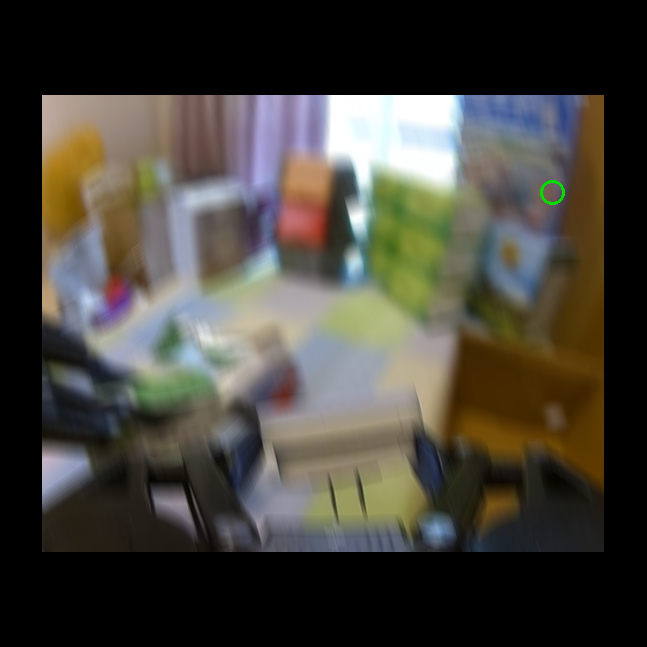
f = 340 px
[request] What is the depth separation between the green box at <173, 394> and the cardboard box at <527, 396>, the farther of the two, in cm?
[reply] 15.0 cm.
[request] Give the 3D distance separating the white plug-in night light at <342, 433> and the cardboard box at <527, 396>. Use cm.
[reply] 38.9 cm.
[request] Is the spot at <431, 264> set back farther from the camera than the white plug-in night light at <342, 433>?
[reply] Yes.
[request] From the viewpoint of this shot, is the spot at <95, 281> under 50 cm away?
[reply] No.
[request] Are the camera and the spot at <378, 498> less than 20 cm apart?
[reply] No.
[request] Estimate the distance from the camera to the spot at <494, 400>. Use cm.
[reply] 41.3 cm.
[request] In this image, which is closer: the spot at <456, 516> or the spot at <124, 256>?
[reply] The spot at <456, 516>.
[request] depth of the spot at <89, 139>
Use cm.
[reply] 120.3 cm.
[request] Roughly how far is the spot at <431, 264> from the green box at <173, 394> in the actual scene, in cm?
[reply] 46.5 cm.
